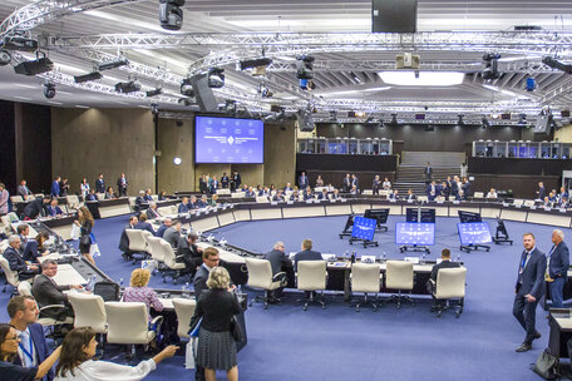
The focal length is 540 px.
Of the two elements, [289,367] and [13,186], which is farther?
[13,186]

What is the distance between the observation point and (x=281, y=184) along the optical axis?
33.0 m

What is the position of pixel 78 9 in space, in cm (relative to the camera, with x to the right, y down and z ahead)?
(-327, -287, 928)

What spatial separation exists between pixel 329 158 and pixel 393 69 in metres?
17.4

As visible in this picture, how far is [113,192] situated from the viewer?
27.3 metres

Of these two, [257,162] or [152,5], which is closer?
[152,5]

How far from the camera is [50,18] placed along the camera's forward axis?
9.62 meters

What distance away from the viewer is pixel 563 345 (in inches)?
240

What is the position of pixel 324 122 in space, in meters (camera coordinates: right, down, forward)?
(2.70, -4.63, 37.52)

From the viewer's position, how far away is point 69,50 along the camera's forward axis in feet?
44.5

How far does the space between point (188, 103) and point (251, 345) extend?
1209 cm

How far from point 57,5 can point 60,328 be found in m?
5.41

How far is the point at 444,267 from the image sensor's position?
8595 mm

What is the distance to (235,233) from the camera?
17.5 metres

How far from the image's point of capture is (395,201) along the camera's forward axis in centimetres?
2398

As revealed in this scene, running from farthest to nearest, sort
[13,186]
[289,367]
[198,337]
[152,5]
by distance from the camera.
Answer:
1. [13,186]
2. [152,5]
3. [289,367]
4. [198,337]

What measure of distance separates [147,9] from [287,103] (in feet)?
56.3

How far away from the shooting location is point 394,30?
777 cm

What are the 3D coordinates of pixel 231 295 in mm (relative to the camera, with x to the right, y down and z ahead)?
(-501, 986, 5134)

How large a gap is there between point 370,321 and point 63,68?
14.1 m

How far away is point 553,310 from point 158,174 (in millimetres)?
25217

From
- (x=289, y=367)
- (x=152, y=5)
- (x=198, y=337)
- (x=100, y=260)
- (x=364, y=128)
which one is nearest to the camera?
(x=198, y=337)

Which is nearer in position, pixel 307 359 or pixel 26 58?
pixel 307 359
